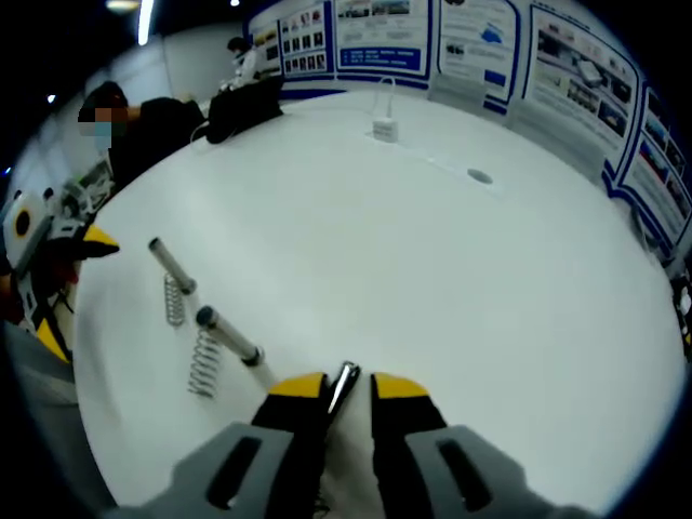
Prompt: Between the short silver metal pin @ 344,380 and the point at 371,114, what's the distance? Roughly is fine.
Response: 58 cm.

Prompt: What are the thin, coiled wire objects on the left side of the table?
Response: Metal springs

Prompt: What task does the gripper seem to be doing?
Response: It seems to be picking up or placing a small shiny metal part on the table.

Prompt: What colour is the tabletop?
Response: White

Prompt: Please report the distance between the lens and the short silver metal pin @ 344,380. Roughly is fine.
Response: 11 cm.

